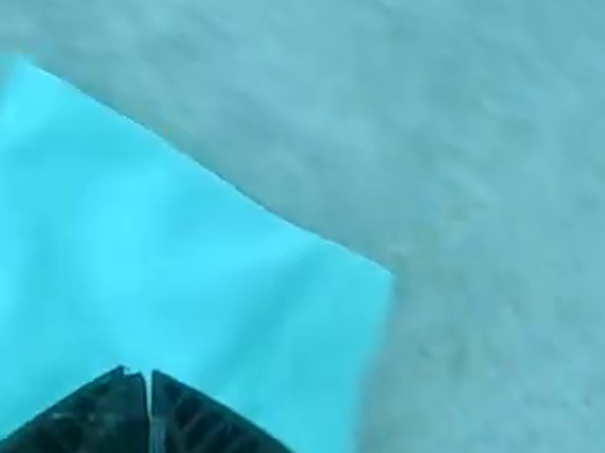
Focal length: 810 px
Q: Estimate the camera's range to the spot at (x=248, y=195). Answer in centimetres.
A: ~31.6 cm
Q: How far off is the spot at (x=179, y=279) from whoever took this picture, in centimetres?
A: ~26.4 cm
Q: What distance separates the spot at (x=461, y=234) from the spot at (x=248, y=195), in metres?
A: ~0.109 m
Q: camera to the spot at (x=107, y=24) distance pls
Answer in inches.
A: ~11.4 in
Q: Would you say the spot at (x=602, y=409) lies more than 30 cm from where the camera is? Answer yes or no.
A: Yes
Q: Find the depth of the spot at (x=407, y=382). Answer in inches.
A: ~13.9 in
